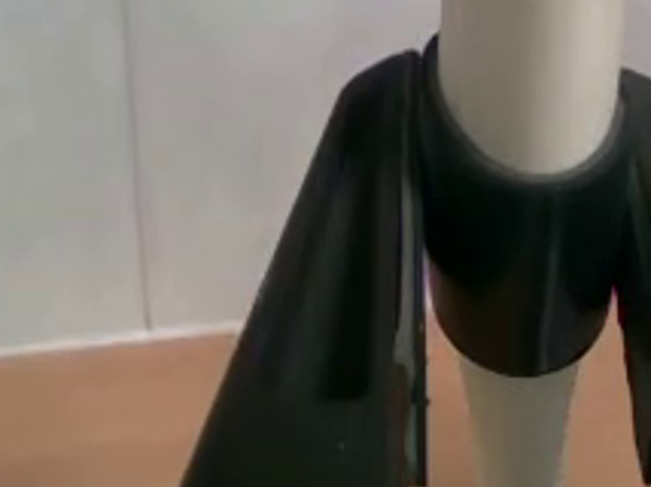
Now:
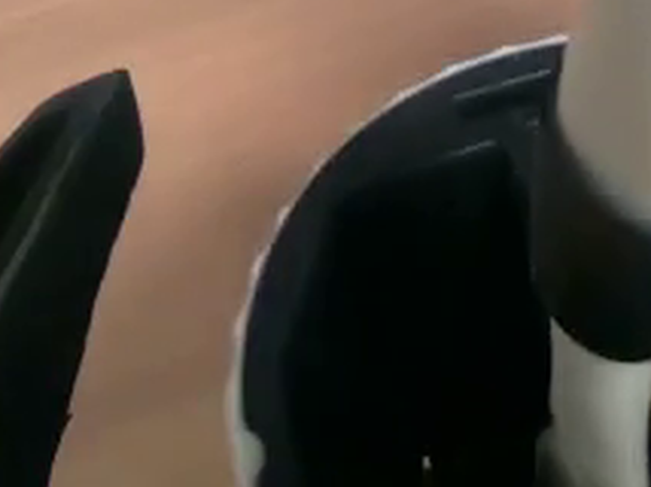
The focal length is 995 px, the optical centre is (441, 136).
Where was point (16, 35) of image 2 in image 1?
[63, 451]
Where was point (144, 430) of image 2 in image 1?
out of view
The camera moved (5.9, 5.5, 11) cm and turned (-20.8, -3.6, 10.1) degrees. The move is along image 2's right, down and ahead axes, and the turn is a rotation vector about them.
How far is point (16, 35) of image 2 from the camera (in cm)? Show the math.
Match in image 1: (63, 451)
Lens distortion: small
With the camera's turn undone = (63, 451) rotated by (20.8, 3.6, -10.1) degrees = (177, 130)
Shift in x = 177 − 16 = 161 px
Pixels from centre = 177 − 441 = -264 px
Depth = (focal length × move right − pixels from centre × move ahead) ÷ shift = (995 × 5.9 − (-264) × 11) ÷ 161 = (5870.5 − (-2904)) ÷ 161 = 8774.5 ÷ 161 = 54.5 cm
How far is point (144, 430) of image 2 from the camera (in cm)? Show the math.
Match in image 1: out of view, so can't triangulate
Depth ≈ 38.4 cm
